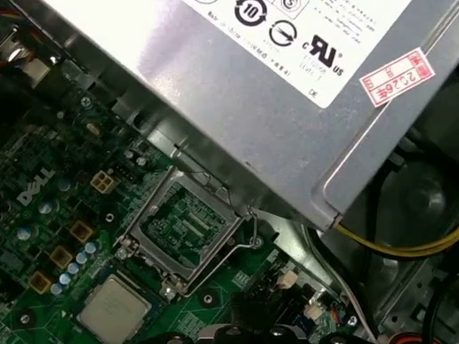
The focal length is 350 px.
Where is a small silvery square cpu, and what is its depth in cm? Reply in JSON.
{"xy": [114, 310], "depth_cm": 19.8}
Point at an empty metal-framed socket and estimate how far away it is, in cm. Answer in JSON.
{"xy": [181, 228], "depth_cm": 20.9}
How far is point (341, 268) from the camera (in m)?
0.21
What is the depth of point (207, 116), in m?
0.07
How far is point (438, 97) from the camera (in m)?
0.18
